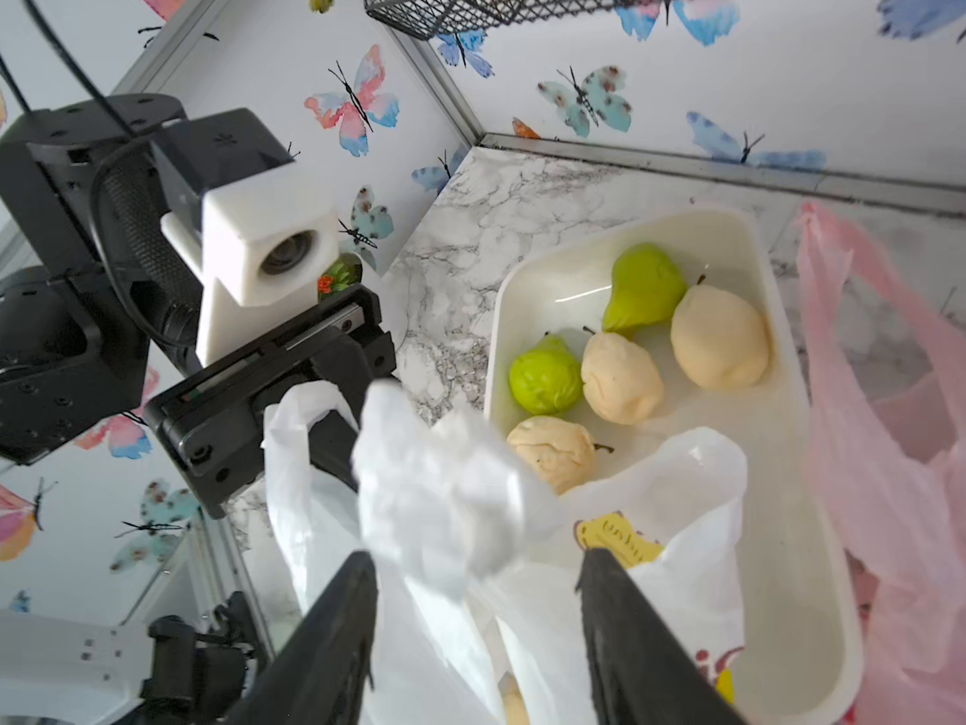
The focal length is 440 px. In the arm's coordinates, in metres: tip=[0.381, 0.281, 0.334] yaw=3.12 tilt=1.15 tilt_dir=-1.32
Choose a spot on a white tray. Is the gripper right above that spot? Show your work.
White tray: at (788, 552)
Where the gripper would land: (700, 638)
Error right in the picture ≈ 0.070 m
Error up in the picture ≈ 0.048 m
Picture right, in the arm's axes = (cos(yaw), sin(yaw)) = (cos(3.12), sin(3.12)) = (-1.000, 0.022)
Picture up, in the arm's axes = (-sin(yaw), cos(yaw)) = (-0.022, -1.000)
Move = error right × picture right + error up × picture up = 0.070 × (-1.000, 0.022) + 0.048 × (-0.022, -1.000) = (-0.071, -0.046) m
Goal = tip + move = (0.381, 0.281) + (-0.071, -0.046) = (0.310, 0.235) m
Length of the move = √((-0.071)² + (-0.046)²) = 0.085 m
Lined up (within 0.02 m)? 0.085 ≥ 0.02, so no
